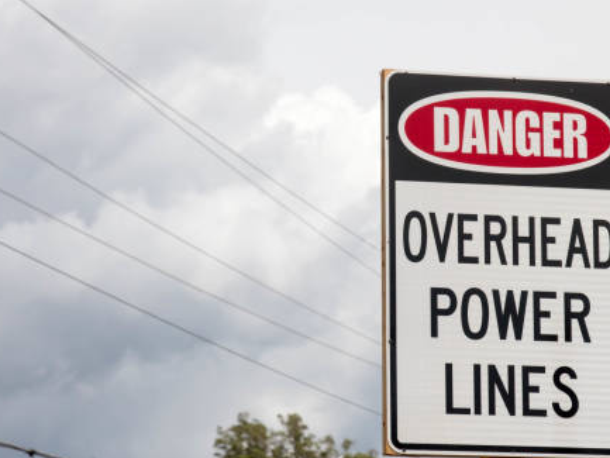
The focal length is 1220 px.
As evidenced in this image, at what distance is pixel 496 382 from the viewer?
5.15 meters

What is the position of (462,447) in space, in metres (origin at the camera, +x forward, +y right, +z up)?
(5.13, 0.66, -0.92)

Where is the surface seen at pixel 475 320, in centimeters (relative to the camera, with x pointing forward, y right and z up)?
(519, 73, -39)

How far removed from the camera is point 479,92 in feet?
18.0

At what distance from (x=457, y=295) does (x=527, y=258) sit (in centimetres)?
35

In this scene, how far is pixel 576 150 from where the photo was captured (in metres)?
5.49

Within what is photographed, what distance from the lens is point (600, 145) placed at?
5523mm

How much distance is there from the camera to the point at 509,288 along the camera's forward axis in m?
5.23

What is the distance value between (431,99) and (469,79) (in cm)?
20

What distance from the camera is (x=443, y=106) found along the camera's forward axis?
5.50 metres

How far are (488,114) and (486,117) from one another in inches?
0.6

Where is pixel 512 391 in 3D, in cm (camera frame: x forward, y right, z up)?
(514, 87, -68)

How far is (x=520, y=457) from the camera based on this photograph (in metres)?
5.09

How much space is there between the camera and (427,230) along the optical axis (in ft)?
17.4

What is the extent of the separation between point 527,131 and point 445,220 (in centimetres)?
57

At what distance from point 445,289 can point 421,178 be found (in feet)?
1.66

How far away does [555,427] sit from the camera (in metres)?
5.14

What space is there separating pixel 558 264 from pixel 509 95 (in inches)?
32.0
